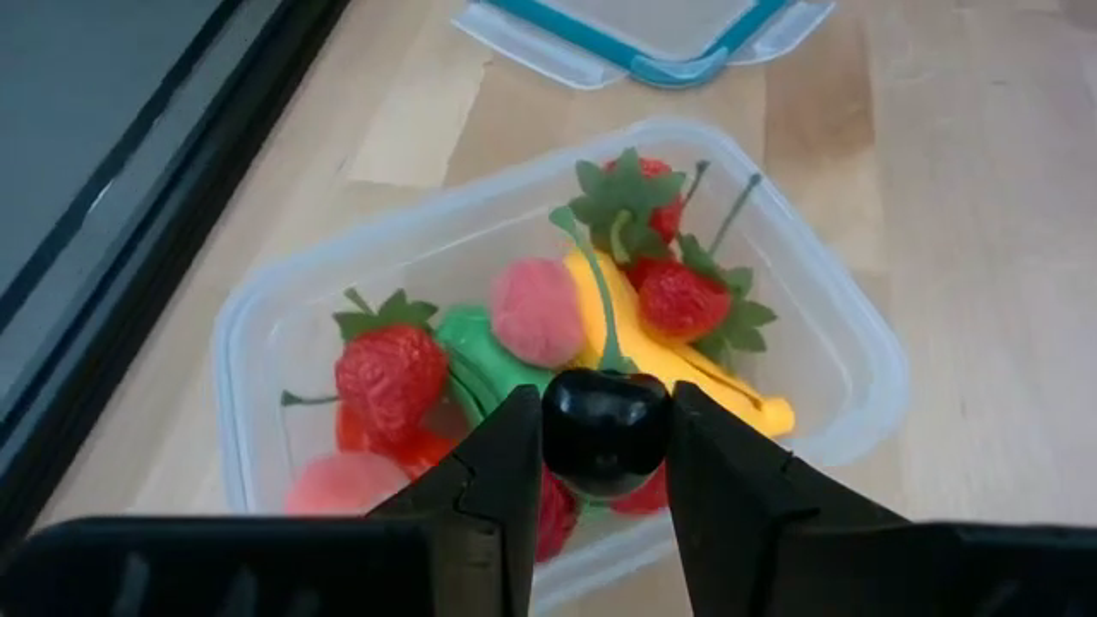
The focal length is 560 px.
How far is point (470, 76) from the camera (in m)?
0.286
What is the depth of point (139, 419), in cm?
20.7
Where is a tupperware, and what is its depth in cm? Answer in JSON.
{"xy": [432, 249], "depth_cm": 18.9}
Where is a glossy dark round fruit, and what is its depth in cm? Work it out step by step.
Position in the image: (604, 405)
Opposite edges: (606, 372), (606, 499)
Span in the image = 499 - 372 = 127 px
Physical span ~ 2.2 cm
Depth = focal length * physical span / span in the image = 560 * 2.2 / 127 = 9.7 cm
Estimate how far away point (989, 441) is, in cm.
18.0
